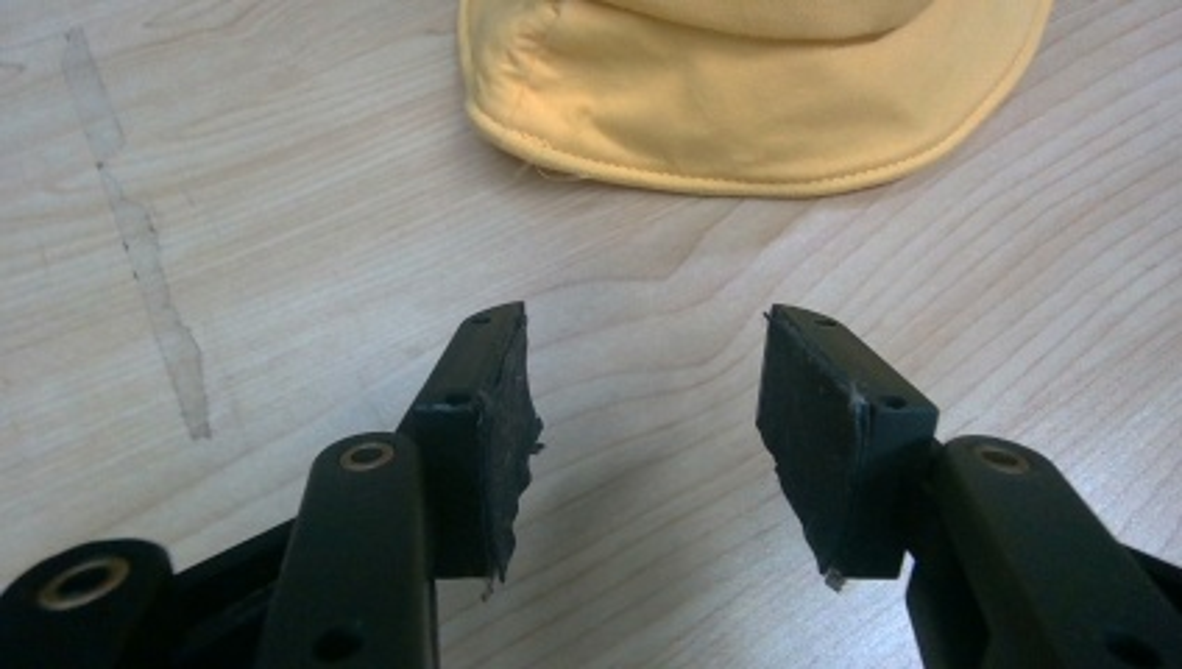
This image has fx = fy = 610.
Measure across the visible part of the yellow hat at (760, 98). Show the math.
Actual size ≈ 15.0 cm
Opposite edges: (466, 98), (1002, 98)
Apparent size = 1002 - 466 = 536 px
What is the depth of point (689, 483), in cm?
14.1
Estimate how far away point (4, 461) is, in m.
0.15
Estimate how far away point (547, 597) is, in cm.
13.3
